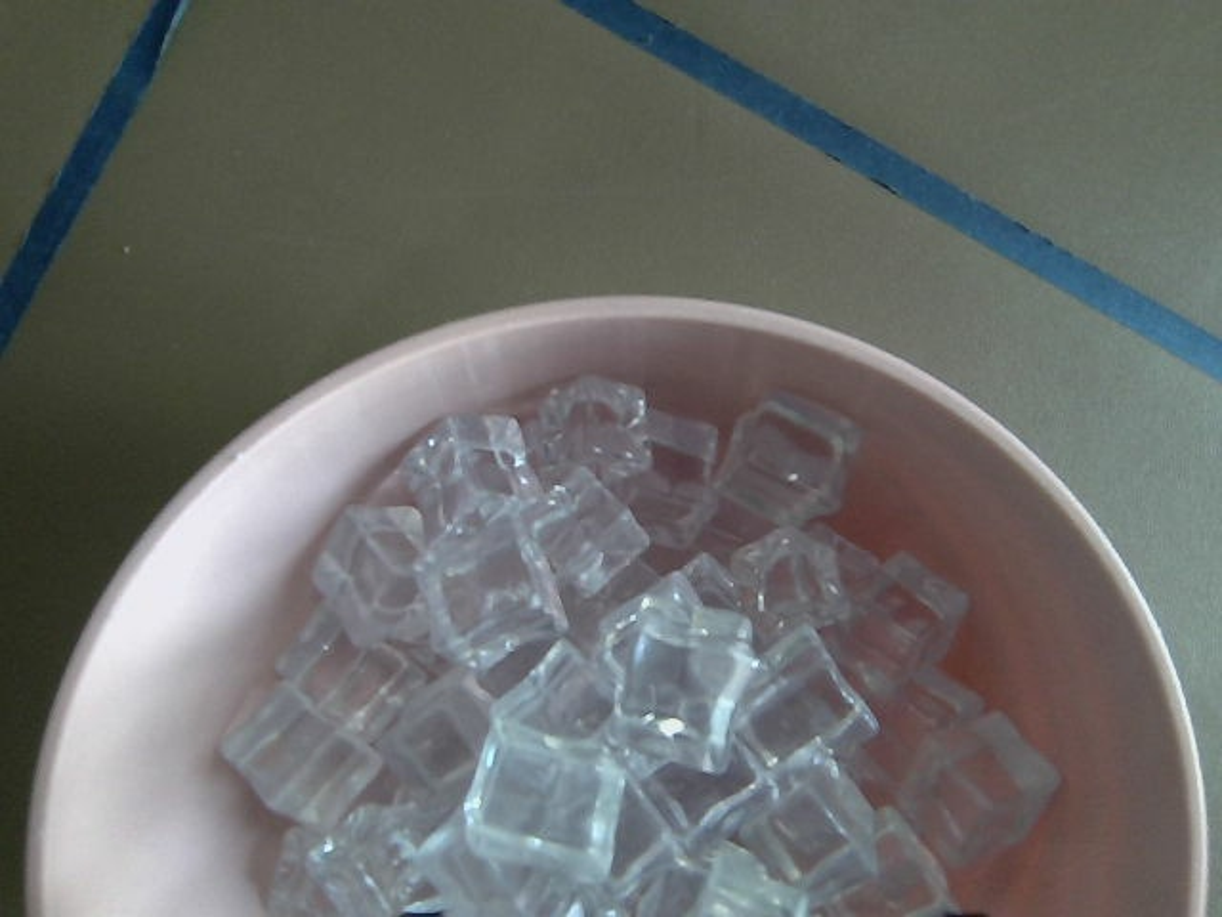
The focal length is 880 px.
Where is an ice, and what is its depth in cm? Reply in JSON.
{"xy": [783, 469], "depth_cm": 18.6}
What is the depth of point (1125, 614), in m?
0.153
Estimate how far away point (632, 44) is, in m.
0.241
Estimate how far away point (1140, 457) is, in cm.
25.1
